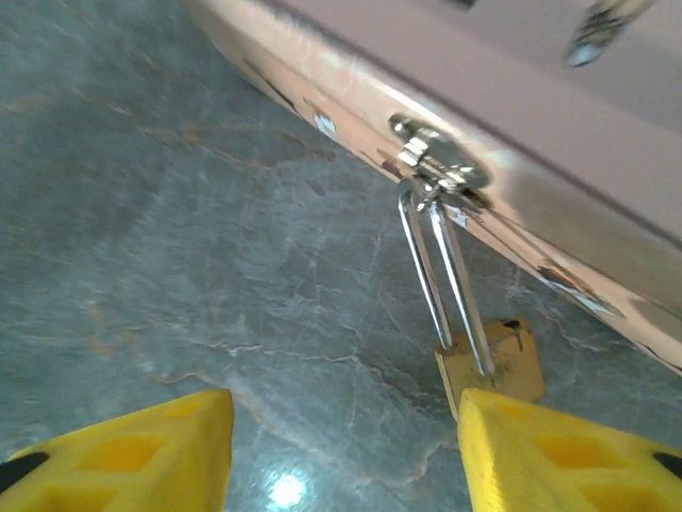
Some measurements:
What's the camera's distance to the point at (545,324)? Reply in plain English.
The point at (545,324) sits about 0.139 m away.

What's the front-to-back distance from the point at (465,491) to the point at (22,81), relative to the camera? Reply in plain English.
0.079 m, approximately.

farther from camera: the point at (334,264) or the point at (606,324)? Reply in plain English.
That would be the point at (334,264).

